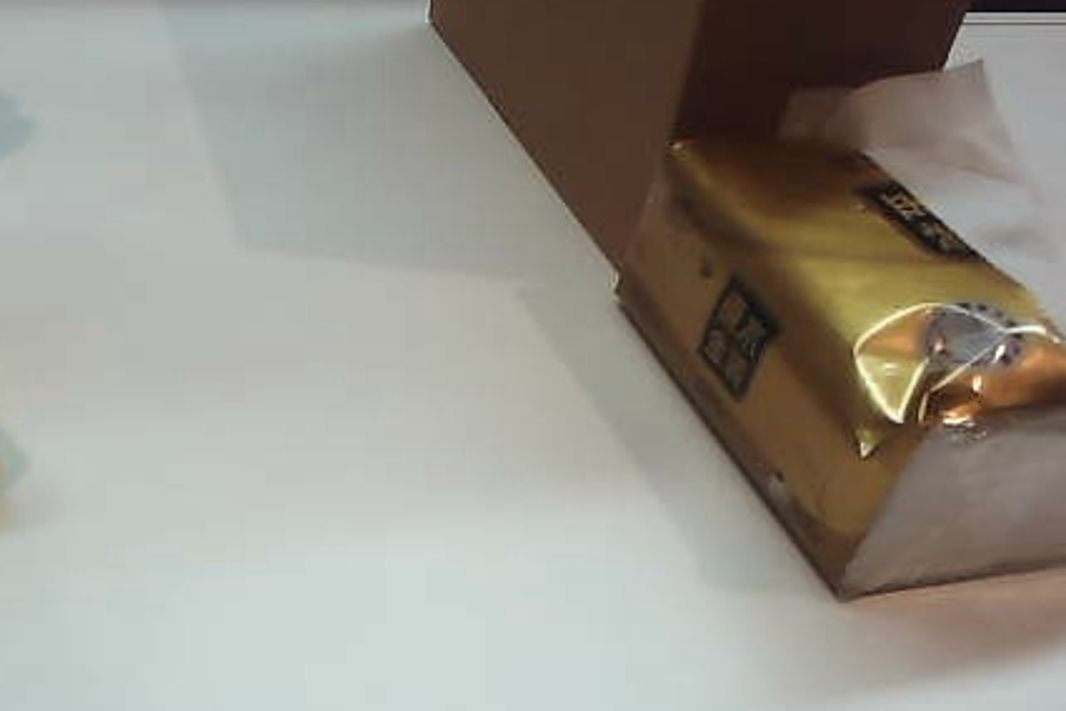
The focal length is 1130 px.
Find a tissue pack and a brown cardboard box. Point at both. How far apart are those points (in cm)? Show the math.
Tissue pack: at (917, 416), depth ≈ 25.5 cm
Brown cardboard box: at (616, 26), depth ≈ 36.5 cm
Offset across the image ≈ 14.2 cm
Depth offset = 36.5 − 25.5 = 11.0 cm
Straight-line distance = √(offset across the image² + depth offset²) = √(14.2² + 11.0²) = 18.0 cm
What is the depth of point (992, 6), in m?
0.67
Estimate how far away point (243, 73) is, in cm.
47.5
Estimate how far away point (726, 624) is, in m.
0.27
